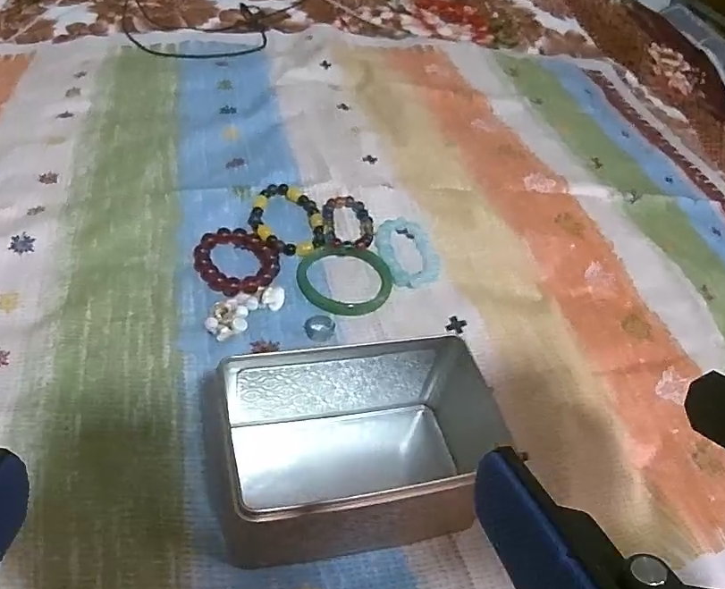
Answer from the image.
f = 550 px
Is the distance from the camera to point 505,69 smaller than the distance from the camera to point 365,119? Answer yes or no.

no

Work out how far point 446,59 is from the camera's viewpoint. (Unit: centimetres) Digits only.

81.5

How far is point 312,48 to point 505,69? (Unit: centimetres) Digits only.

31.9

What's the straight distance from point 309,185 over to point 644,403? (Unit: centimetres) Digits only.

35.3

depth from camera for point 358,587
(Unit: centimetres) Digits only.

26.0

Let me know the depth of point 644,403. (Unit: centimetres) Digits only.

39.3

